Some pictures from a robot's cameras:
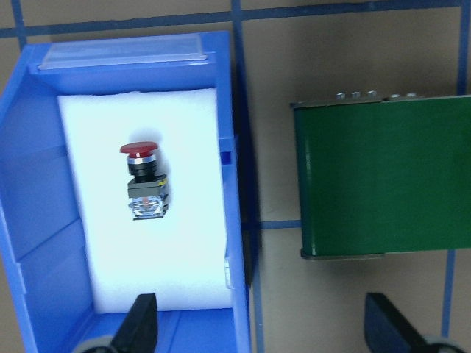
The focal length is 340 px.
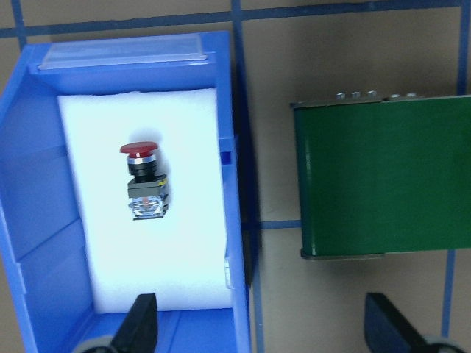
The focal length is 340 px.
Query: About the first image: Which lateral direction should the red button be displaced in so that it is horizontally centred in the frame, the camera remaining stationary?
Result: Right
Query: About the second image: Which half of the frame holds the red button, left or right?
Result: Left
